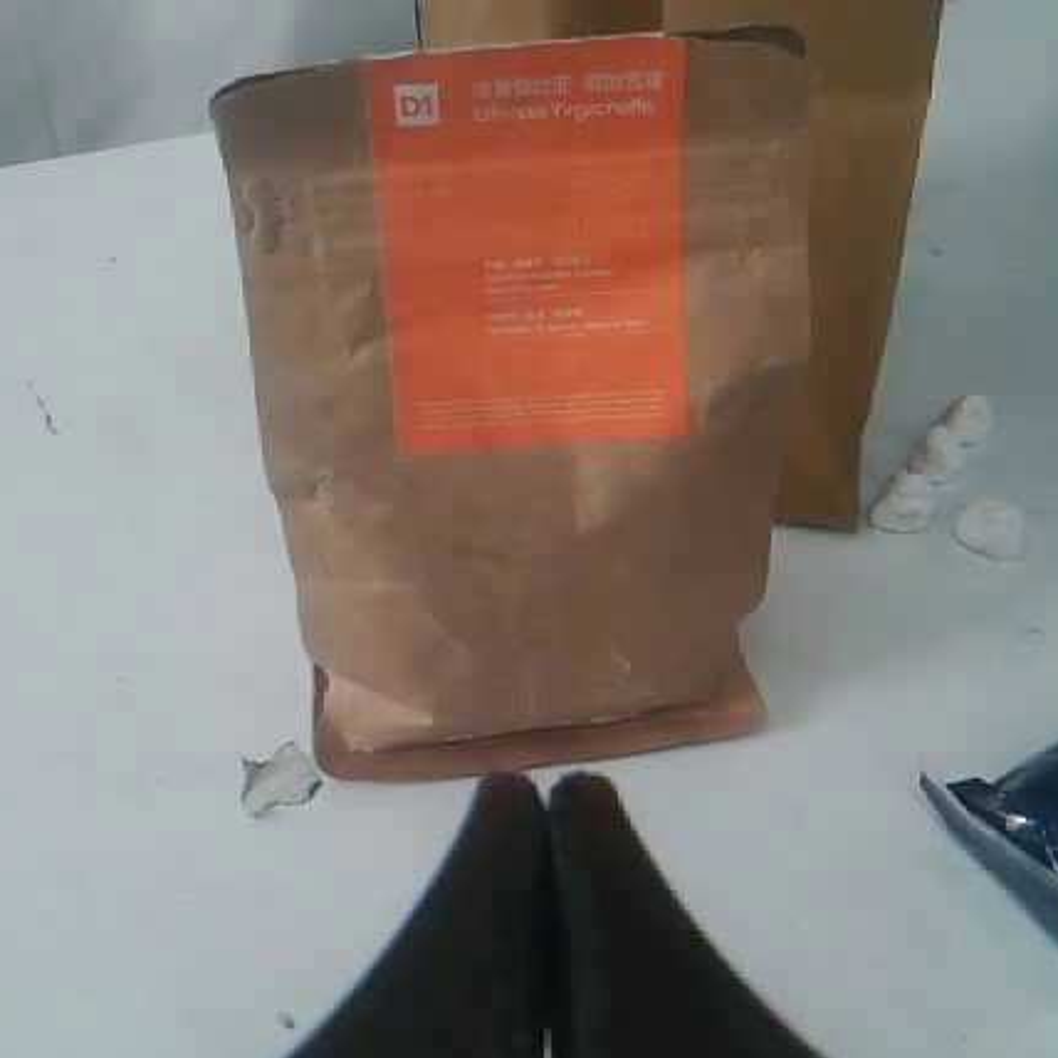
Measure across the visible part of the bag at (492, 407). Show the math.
Real span ≈ 12.3 cm
Endpoints: (263, 434), (799, 371)
Span in pixels = √((799 − 263)² + (434 − 371)²) = 540 px
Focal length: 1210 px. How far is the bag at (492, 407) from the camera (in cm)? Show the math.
Depth = focal length × real span / span in pixels = 1210 × 12.3 / 540 = 27.6 cm
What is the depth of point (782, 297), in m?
0.275
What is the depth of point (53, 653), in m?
0.364
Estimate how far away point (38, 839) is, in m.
0.310
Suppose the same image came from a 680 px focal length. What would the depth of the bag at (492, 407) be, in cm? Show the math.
Depth = focal length × real span / span in pixels = 680 × 12.3 / 540 = 15.5 cm
